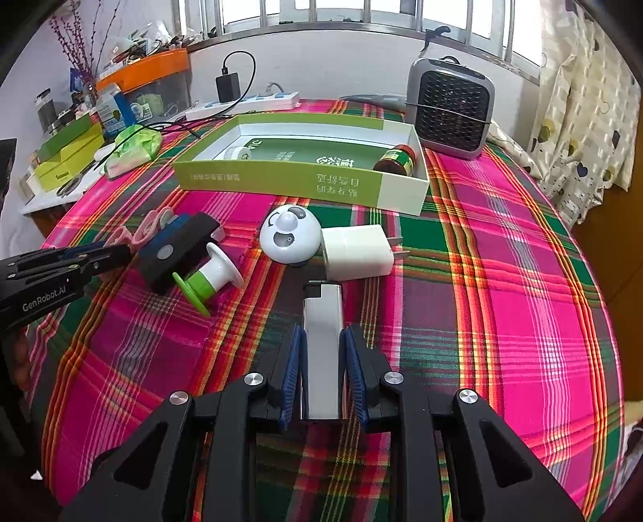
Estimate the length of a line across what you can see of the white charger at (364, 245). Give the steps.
Actual size ≈ 3.3 cm
Edge pixels: (363, 225), (367, 277)
Size in the image = √((367 - 363)² + (277 - 225)²) = 52 px
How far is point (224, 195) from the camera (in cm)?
21.4
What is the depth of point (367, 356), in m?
0.087
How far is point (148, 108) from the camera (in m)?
0.436
